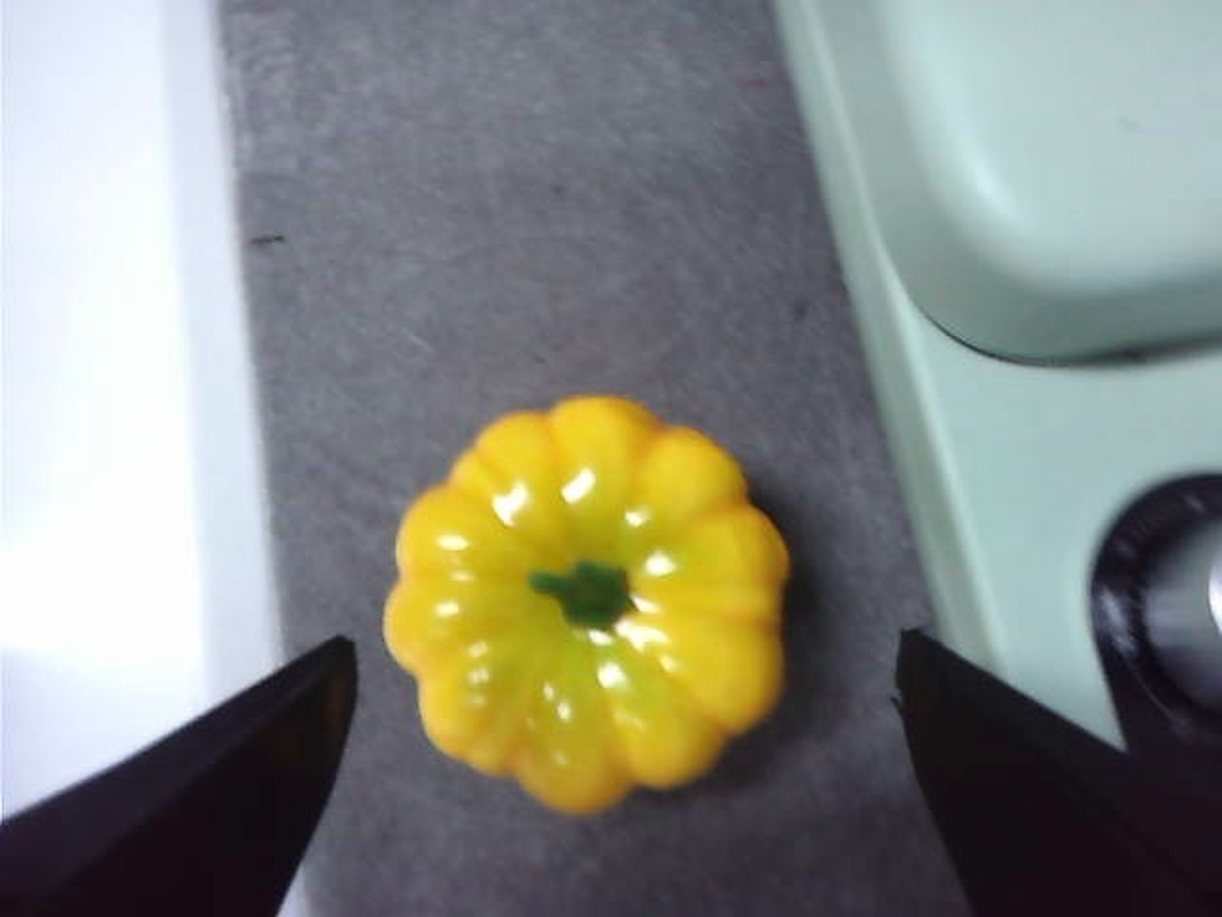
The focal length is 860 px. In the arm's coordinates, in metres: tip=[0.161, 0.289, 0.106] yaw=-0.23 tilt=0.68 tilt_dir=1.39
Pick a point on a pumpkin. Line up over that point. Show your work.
Pumpkin: at (587, 602)
Where the gripper would land: (636, 676)
Gap right in the image ≈ -0.009 m
Gap up in the image ≈ 0.012 m
Image right, in the arm's axes = (cos(yaw), sin(yaw)) = (cos(-0.23), sin(-0.23)) = (0.974, -0.228)
Image up, in the arm's axes = (-sin(yaw), cos(yaw)) = (0.228, 0.974)
Move = gap right × image right + gap up × image up = -0.009 × (0.974, -0.228) + 0.012 × (0.228, 0.974) = (-0.006, 0.014) m
Goal = tip + move = (0.161, 0.289) + (-0.006, 0.014) = (0.155, 0.303) m
Length of the move = √((-0.006)² + 0.014²) = 0.015 m
Lined up before moving (within 0.02 m)? 0.015 < 0.02, so yes
